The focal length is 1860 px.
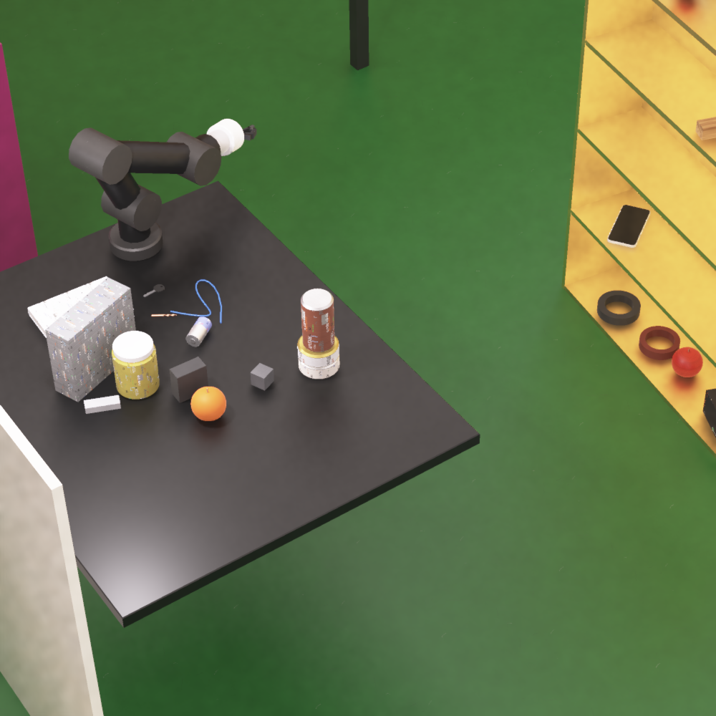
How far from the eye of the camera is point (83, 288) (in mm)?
4032

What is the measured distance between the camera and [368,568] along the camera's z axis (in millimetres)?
4324

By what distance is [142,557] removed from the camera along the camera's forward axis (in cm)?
350.4

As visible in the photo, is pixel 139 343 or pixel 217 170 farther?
pixel 217 170

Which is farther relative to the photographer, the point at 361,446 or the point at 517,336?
the point at 517,336

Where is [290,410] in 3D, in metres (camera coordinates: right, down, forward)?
(-0.137, 0.107, 3.783)

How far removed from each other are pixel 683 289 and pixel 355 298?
2.976ft

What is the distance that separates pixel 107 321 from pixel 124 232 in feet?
1.263

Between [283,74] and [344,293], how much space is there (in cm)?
104.7

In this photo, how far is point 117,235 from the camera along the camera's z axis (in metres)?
4.141

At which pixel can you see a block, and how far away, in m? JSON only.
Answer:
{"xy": [262, 376], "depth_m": 3.807}

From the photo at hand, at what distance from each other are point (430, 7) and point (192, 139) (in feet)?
7.000

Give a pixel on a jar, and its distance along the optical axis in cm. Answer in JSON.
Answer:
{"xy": [135, 365], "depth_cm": 374.1}

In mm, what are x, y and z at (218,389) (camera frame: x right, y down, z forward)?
(-280, 64, 3751)

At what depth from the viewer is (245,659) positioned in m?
4.137

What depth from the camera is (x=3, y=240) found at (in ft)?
15.720

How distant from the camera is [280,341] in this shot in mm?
3934

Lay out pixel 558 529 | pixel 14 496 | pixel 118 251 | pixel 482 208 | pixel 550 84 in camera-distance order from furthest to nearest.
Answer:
pixel 550 84, pixel 482 208, pixel 558 529, pixel 118 251, pixel 14 496

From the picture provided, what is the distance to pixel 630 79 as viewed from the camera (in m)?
4.356
